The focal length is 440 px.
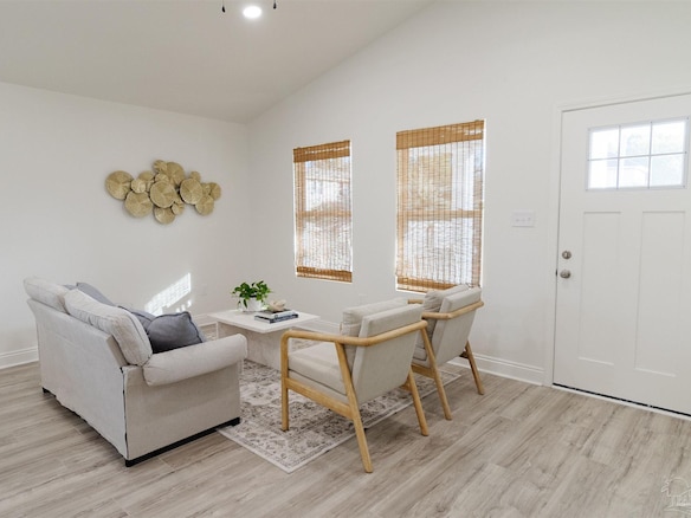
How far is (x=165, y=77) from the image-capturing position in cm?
429

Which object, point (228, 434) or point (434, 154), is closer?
point (228, 434)

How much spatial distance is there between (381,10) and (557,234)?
2486 mm

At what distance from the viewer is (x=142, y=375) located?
7.65 feet

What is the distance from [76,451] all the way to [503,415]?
269 cm

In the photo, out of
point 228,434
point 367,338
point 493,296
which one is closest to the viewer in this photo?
point 367,338

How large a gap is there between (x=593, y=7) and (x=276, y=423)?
3.62 m

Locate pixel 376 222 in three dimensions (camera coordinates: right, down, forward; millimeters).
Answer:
(327, -376, 4529)

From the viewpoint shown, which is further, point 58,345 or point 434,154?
point 434,154

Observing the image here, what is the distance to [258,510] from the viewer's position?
2.03 metres

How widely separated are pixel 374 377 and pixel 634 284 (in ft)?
6.62

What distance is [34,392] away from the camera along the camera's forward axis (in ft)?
11.3

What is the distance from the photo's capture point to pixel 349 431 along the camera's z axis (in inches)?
108

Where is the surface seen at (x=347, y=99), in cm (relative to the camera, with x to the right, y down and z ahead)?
(2, -171, 468)

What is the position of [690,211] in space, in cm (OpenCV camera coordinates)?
(223, -31, 279)

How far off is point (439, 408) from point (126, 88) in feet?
13.7

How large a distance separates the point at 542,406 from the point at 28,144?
4940mm

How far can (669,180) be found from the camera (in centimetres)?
286

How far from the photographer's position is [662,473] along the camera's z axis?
7.48ft

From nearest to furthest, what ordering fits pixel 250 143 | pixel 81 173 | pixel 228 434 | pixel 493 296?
pixel 228 434
pixel 493 296
pixel 81 173
pixel 250 143

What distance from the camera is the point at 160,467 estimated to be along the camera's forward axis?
238cm

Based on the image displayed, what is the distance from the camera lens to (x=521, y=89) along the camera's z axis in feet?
11.4

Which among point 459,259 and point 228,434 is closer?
point 228,434
